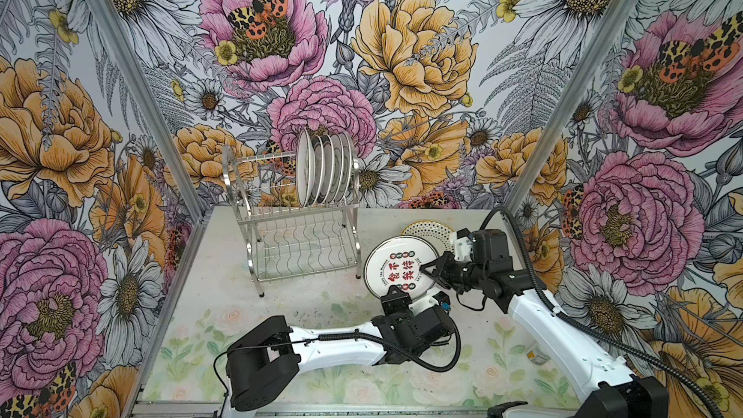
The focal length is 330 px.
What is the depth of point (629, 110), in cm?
76.0
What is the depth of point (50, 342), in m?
0.637
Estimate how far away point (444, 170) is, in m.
1.146
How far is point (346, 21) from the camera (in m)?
0.802
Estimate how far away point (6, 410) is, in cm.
55.4
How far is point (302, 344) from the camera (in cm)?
48.9
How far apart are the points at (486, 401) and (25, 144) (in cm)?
111.7
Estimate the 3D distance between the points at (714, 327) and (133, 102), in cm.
138.6
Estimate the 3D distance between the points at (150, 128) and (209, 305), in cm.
55.0
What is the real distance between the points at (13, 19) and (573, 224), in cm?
133.8
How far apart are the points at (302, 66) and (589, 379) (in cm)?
90.5
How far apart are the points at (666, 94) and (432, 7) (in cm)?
53.3
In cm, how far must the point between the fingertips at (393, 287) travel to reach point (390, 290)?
2.0
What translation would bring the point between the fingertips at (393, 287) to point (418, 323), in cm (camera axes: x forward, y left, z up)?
-20.4, -1.6, -4.2
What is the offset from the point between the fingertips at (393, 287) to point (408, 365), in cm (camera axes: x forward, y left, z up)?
5.1, -5.1, -21.9
